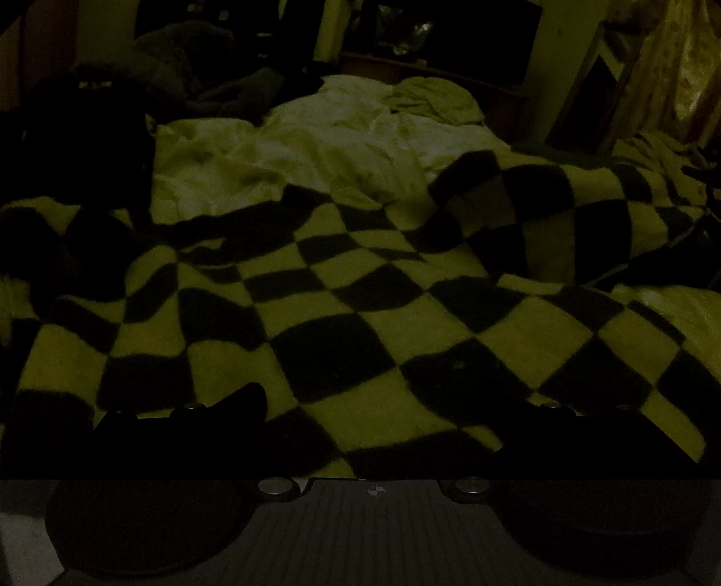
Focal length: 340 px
distance from camera to the white duvet seen at [315, 153]? (in millimeters) Tell me briefly.
Looks like 406mm.

distance from camera to the surface at [635, 117]? (in millimeters) Tell me briefly.
Looks like 1138mm.

distance from camera to the surface at [245, 177]? (in millimeters) Tell me briefly.
Looks like 365mm.

distance from camera to the surface at [339, 25]? (in millimeters) Tell me briefly.
Looks like 1391mm.

distance from camera to the surface at [568, 179]? (in millimeters) Tell me briefly.
Looks like 218mm.

